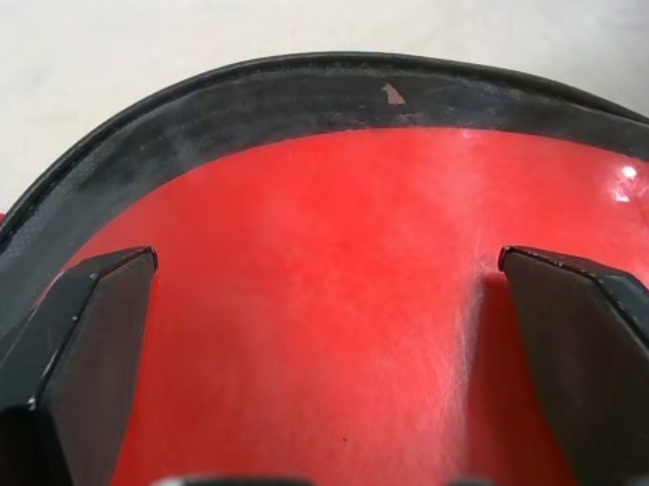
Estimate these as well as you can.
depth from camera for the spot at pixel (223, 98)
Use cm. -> Depth: 14.3 cm.
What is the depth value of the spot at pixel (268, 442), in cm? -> Roughly 9.2 cm from the viewpoint.
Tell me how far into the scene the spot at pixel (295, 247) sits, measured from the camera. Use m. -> 0.114 m, roughly.
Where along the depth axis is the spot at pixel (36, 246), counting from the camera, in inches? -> I'd say 4.6 in.
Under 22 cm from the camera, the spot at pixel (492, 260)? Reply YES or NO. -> YES
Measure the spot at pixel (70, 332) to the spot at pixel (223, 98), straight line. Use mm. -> They're about 94 mm apart.
